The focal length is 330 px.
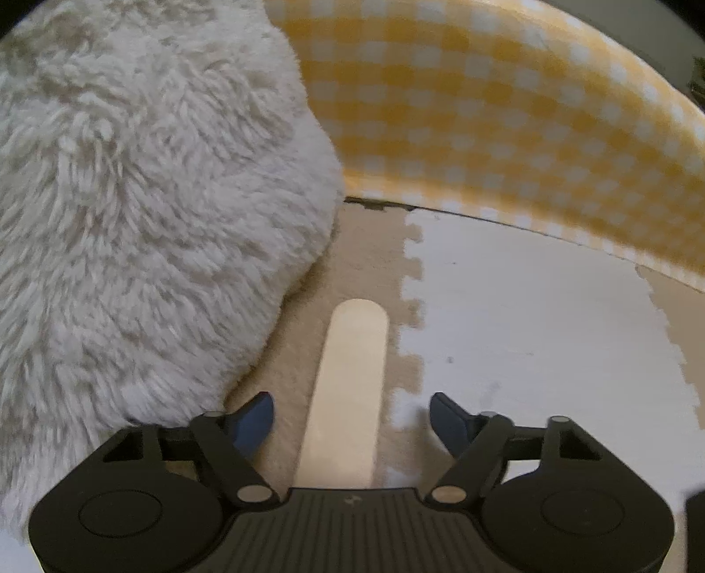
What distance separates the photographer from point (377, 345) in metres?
0.18

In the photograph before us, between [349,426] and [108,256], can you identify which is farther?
[349,426]

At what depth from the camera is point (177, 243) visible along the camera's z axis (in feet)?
0.32

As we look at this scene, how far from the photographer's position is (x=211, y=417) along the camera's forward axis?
105 mm

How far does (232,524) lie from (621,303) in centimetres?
34.0

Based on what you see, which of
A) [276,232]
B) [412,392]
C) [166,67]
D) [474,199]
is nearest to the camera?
[166,67]

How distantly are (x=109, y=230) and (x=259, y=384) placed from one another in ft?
0.39

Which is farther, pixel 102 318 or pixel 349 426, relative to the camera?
pixel 349 426

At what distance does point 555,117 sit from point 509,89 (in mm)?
46

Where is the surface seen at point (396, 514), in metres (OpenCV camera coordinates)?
(0.009, 0.037, 0.056)

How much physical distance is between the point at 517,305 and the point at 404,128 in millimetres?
174

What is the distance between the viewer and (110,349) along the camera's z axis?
0.08 meters

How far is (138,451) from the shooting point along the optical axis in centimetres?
8.1

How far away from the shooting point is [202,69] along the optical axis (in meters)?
0.09

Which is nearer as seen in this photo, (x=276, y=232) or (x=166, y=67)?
(x=166, y=67)

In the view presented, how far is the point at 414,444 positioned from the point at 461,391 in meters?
0.04

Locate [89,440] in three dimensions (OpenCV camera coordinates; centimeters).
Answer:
(-8.7, 4.0, 7.8)

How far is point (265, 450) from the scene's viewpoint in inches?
6.02

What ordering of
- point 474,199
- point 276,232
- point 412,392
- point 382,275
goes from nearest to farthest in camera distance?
point 276,232 < point 412,392 < point 382,275 < point 474,199

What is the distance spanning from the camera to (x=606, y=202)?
0.24 meters

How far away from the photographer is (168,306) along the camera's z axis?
99 millimetres

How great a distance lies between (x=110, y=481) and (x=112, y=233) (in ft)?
0.23

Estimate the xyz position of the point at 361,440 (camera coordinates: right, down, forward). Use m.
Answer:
(0.005, 0.055, 0.144)
